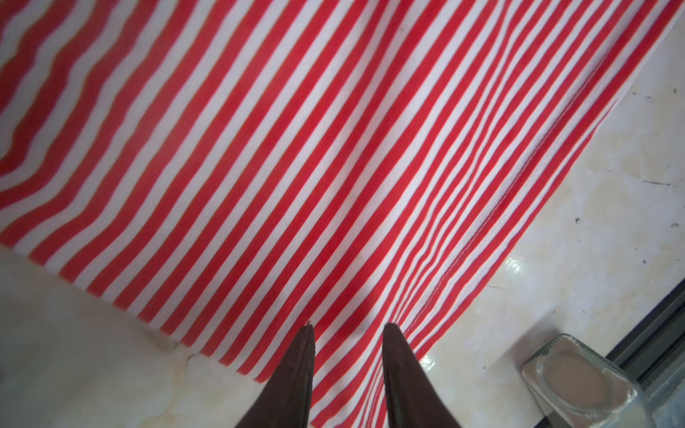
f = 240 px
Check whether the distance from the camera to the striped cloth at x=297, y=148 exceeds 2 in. yep
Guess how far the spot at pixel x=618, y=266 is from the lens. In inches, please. approximately 6 in
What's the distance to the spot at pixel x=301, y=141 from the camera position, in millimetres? approximately 97 mm
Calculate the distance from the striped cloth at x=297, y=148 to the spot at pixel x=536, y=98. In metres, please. approximately 0.12 m
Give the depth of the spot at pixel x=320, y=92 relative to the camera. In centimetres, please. approximately 9 cm
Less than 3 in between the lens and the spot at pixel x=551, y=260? nope
